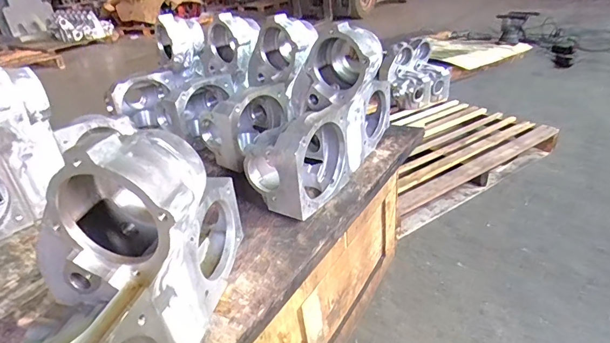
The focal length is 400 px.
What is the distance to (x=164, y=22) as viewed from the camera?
1.16m

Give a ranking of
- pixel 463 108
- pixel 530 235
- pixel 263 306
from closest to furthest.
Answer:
pixel 263 306 → pixel 530 235 → pixel 463 108

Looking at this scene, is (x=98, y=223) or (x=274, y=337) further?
(x=274, y=337)

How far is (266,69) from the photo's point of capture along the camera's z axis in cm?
105.3

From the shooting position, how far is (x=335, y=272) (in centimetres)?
101.0

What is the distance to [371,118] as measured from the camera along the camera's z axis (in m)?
1.09

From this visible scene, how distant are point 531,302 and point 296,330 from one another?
0.77 m

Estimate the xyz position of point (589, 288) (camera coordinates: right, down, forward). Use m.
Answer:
(0.907, 0.373, 1.266)

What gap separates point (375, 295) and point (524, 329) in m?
0.42

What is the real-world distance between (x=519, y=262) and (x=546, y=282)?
0.334ft

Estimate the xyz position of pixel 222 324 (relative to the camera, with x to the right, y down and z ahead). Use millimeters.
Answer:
(-122, 225, 584)

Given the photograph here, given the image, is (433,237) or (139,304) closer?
(139,304)

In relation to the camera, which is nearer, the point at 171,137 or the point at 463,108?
the point at 171,137

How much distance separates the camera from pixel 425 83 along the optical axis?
2.46m

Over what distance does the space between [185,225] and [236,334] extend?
24.2cm

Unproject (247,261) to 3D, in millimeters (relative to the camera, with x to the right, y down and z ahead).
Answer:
(-101, 158, 698)

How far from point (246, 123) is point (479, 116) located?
1.54 m

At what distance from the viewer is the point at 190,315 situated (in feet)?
1.78

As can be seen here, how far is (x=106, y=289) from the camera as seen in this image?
408 mm

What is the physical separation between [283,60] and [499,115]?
1558mm

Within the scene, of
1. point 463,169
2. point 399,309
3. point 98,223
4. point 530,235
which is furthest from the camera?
point 463,169

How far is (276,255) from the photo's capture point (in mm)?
701

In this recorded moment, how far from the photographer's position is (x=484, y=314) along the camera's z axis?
3.831 ft
